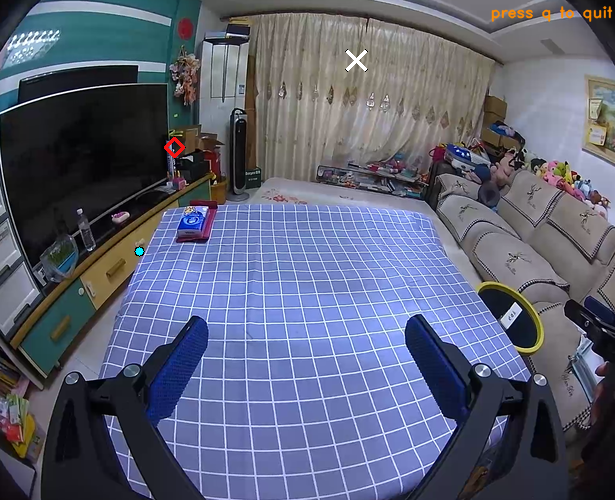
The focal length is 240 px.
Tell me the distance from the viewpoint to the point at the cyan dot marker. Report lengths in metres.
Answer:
1.25 m
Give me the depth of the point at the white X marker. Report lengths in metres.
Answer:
2.11 m
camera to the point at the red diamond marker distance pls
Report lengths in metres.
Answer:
1.66 m
